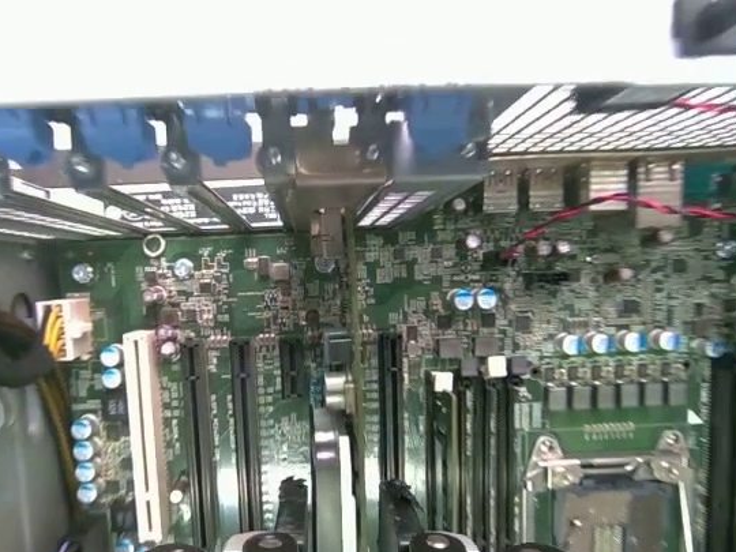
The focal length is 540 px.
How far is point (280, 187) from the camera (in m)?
0.12
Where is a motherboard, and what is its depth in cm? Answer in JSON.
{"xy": [532, 374], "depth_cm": 22.8}
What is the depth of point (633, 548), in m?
0.23
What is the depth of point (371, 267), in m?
0.22
